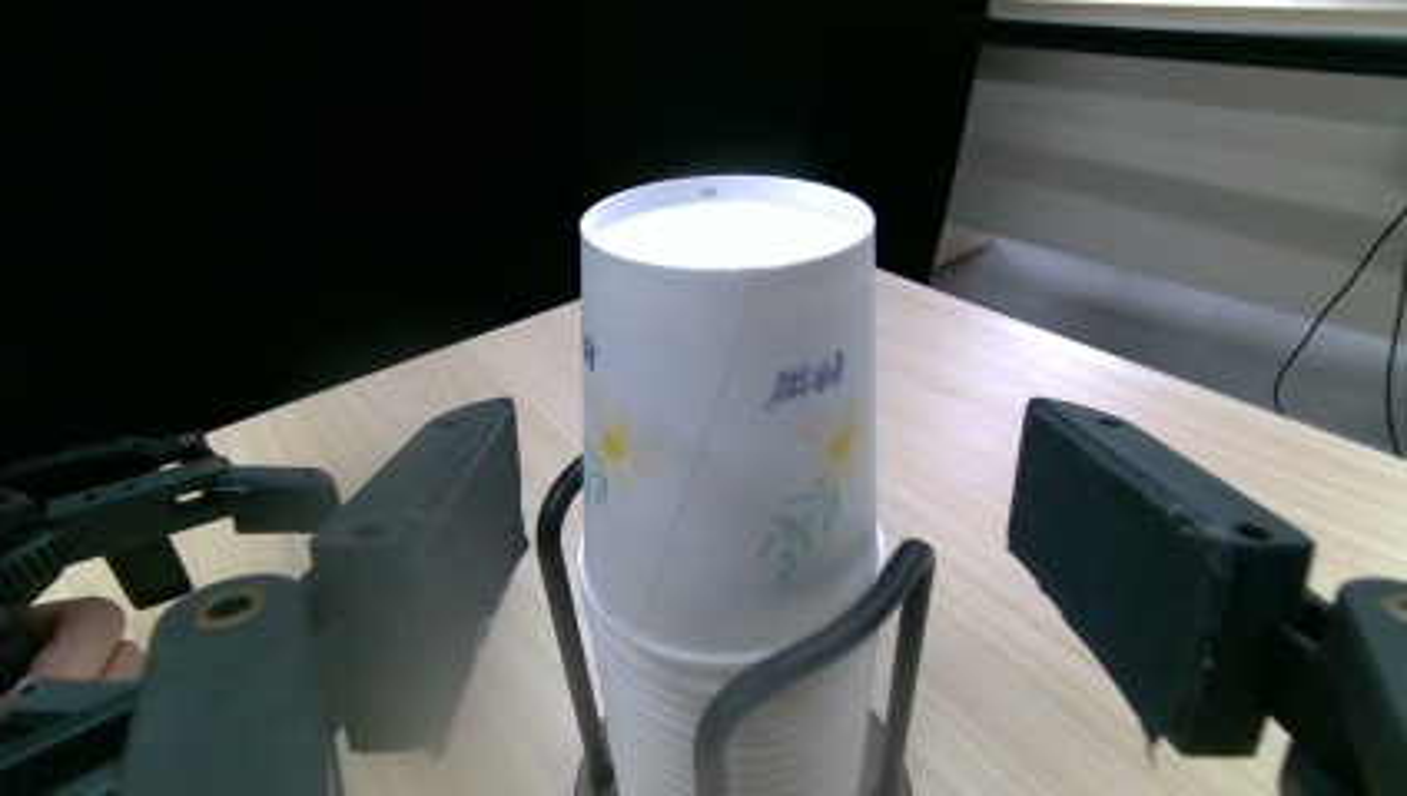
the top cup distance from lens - 13 cm.
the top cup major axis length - 10 cm.
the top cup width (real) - 5 cm.
